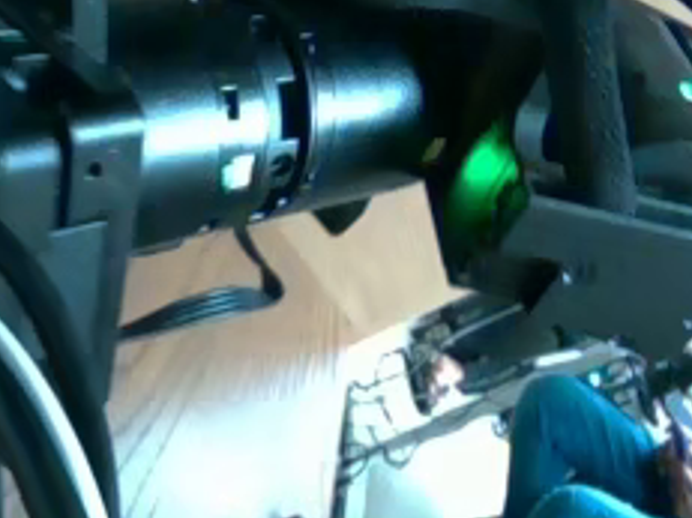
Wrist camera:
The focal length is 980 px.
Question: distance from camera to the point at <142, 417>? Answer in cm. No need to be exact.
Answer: Roughly 64cm from the viewpoint.

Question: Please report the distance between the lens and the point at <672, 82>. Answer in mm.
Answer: That's 238mm.

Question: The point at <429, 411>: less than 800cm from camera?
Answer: Yes.

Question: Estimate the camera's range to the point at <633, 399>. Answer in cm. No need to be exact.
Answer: Maybe 247cm.

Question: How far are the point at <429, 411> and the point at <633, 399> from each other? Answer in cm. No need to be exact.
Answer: Somewhere around 137cm.

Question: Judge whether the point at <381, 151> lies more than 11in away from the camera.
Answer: No.

